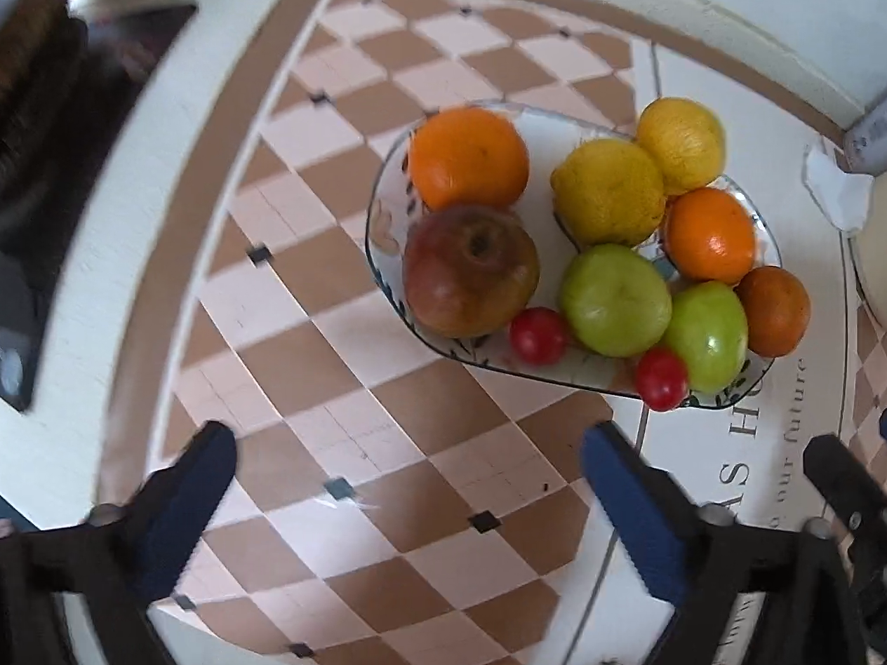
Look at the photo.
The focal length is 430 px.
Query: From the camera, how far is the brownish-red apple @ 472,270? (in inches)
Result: 7.0 in
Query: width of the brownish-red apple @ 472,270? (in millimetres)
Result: 61 mm
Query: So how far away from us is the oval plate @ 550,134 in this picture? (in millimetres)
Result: 244 mm
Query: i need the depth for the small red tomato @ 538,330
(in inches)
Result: 7.9 in
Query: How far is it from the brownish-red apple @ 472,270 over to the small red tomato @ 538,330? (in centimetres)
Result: 4.9 cm
